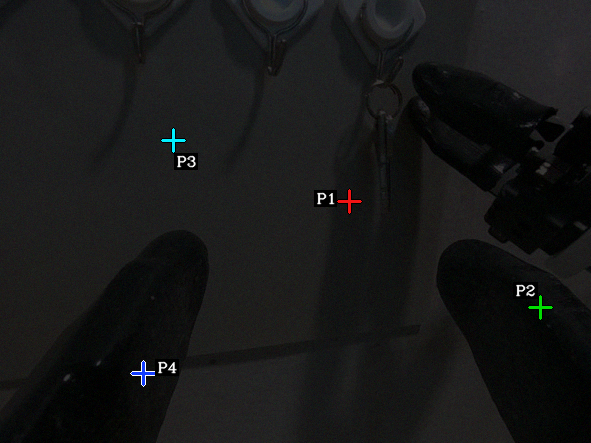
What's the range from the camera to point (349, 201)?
About 23.3 cm.
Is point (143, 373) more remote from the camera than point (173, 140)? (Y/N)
N.
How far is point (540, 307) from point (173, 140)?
About 17.5 cm.
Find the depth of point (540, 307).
About 6.6 cm.
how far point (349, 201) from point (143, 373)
About 18.4 cm.
